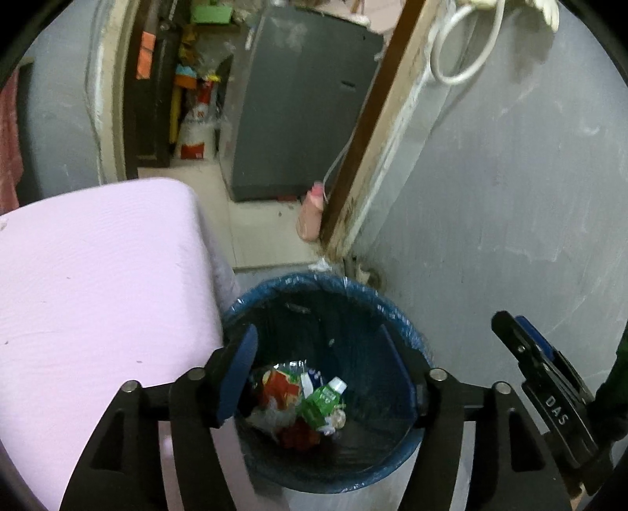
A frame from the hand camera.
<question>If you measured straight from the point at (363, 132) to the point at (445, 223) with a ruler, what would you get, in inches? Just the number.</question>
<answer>14.0</answer>
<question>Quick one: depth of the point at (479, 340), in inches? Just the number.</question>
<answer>19.0</answer>
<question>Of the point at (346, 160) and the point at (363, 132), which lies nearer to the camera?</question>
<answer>point at (363, 132)</answer>
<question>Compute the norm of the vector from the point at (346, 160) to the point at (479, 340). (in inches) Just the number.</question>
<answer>26.2</answer>
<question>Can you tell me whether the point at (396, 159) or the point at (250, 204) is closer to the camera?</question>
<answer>point at (396, 159)</answer>
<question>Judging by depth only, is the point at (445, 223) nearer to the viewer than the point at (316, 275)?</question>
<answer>Nope.</answer>
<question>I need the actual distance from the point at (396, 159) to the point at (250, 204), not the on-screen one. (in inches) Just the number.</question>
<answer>25.6</answer>
